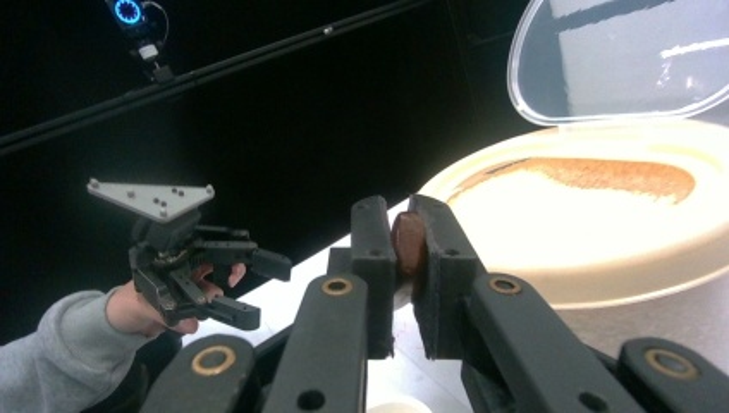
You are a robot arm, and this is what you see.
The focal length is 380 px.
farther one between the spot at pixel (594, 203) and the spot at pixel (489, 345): spot at pixel (594, 203)
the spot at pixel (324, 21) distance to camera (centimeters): 121.1
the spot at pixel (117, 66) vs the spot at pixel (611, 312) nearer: spot at pixel (611, 312)
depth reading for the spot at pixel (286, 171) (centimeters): 124.6
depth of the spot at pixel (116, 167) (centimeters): 101.6
